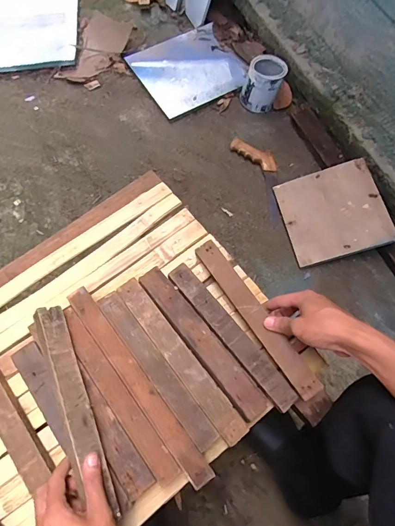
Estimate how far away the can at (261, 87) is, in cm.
115.4
